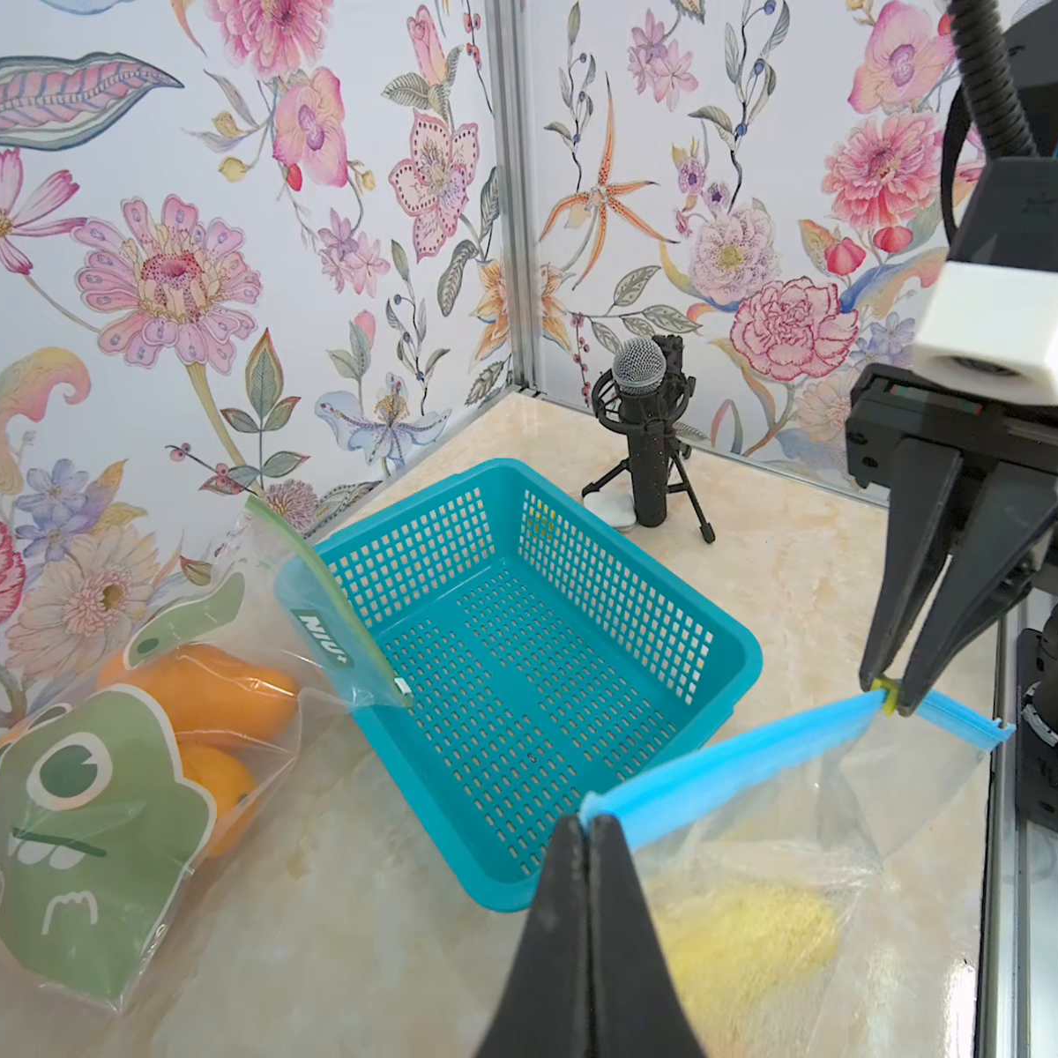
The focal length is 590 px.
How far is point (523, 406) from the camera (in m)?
0.936
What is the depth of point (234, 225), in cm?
55.2
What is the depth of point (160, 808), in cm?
37.3
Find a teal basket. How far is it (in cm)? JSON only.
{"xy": [571, 666], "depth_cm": 55.8}
